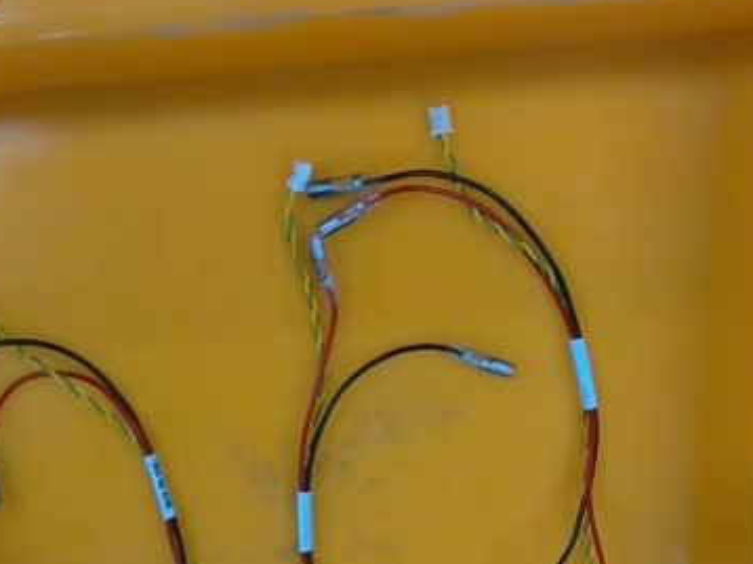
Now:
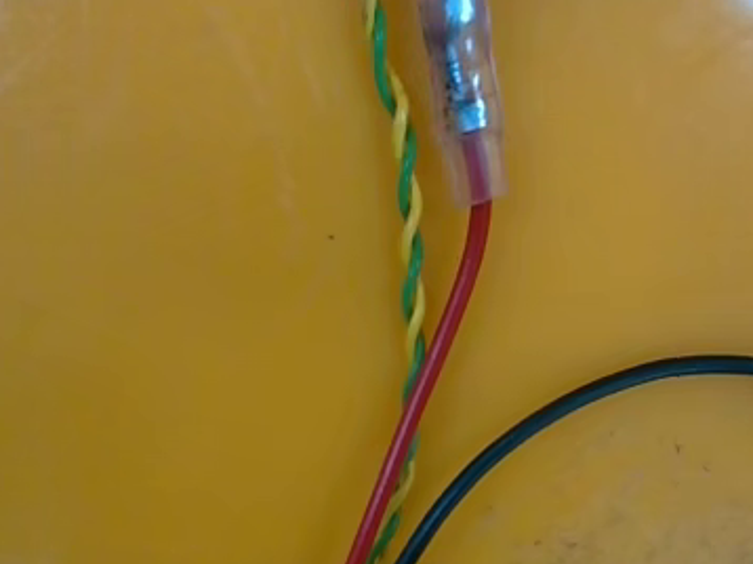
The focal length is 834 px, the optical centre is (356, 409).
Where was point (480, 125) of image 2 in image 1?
[330, 283]
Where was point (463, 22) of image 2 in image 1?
[320, 257]
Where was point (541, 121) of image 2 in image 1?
[350, 278]
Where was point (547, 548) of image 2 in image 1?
[373, 413]
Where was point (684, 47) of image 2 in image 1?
[392, 252]
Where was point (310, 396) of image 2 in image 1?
[288, 369]
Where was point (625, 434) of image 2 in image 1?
[393, 373]
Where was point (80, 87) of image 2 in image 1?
[208, 281]
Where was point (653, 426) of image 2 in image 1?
[402, 369]
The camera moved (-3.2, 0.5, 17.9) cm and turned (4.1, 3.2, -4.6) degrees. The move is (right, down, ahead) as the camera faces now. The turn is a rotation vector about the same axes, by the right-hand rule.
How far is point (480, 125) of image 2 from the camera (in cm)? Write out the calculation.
In image 1: (330, 283)
Lens distortion: small
Without the rotation = (330, 283) rotated by (-4.1, -3.2, 4.6) degrees = (291, 340)
Parallax in y = 340 - 125 = 215 px
Pixels from centre = 340 - 409 = -69 px
Depth = (focal length · move down - pixels from centre · move ahead) / parallax = (834 · 0.5 - (-69) · 17.9) / 215 = (417 - (-1235.1)) / 215 = 1652.1 / 215 = 7.7 cm
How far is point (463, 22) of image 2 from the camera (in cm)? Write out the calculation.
In image 1: (320, 257)
Lens distortion: small
Without the rotation = (320, 257) rotated by (-4.1, -3.2, 4.6) degrees = (284, 313)
Parallax in y = 313 - 22 = 291 px
Pixels from centre = 313 - 409 = -96 px
Depth = (focal length · move down - pixels from centre · move ahead) / parallax = (834 · 0.5 - (-96) · 17.9) / 291 = (417 - (-1718.4)) / 291 = 2135.4 / 291 = 7.3 cm
